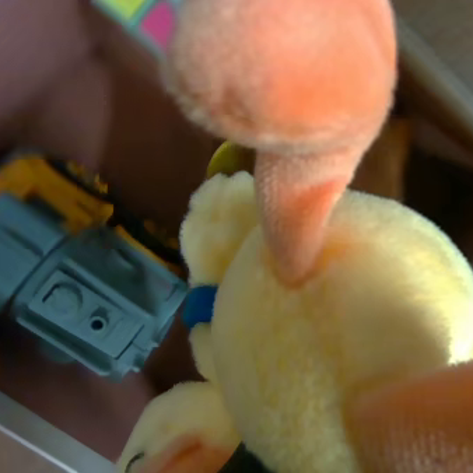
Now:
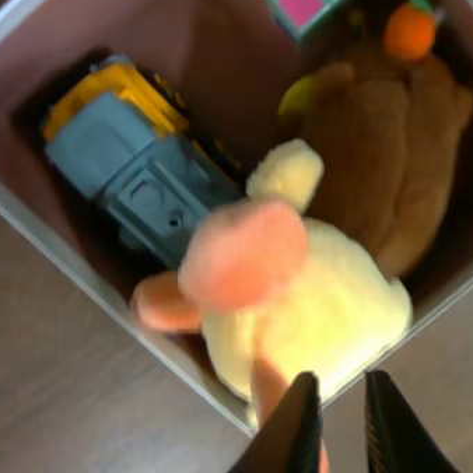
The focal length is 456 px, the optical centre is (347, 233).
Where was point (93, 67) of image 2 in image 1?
out of view
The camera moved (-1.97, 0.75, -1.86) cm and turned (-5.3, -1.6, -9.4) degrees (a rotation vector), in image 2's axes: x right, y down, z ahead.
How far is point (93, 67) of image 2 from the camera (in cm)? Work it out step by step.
In image 1: out of view, so can't triangulate
Estimated depth ≈ 21.3 cm
